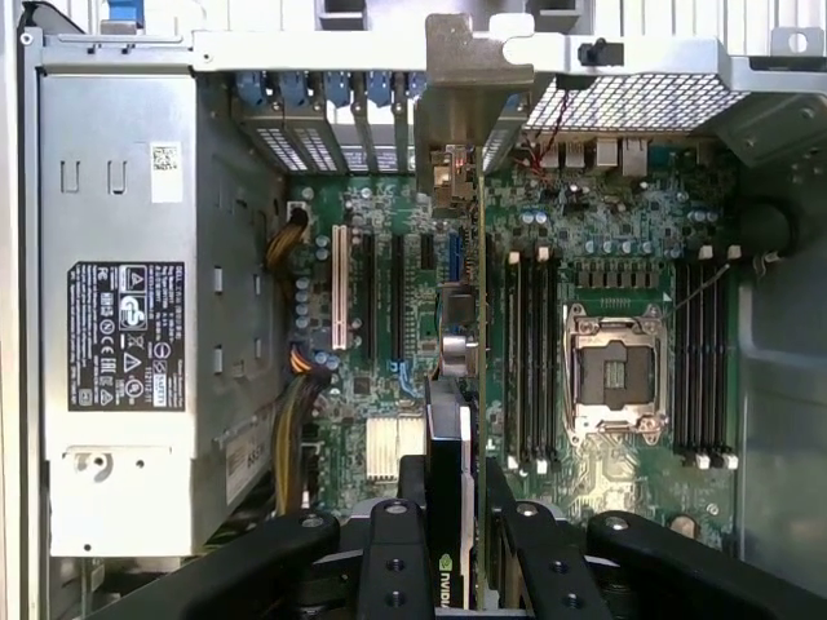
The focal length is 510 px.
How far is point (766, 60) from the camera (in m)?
0.231
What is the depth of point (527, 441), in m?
0.366
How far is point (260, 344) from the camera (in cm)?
30.9
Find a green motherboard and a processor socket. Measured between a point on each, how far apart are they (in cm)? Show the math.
Green motherboard: pixel (613, 226), depth ≈ 36.5 cm
Processor socket: pixel (615, 368), depth ≈ 36.6 cm
Difference in the image plane ≈ 10.2 cm
Depth difference = 36.6 − 36.5 = 0.1 cm
Straight-line distance = √(difference in the image plane² + depth difference²) = √(10.2² + 0.1²) = 10.2 cm
